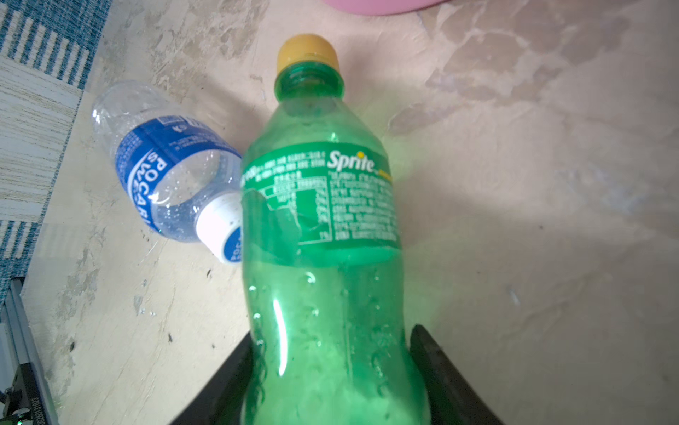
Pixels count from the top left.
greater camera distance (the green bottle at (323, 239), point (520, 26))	Point (520, 26)
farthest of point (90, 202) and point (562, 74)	Point (90, 202)
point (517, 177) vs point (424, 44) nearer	Point (517, 177)
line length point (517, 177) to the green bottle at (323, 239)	3.4in
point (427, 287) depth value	4.2in
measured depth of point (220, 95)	8.1in
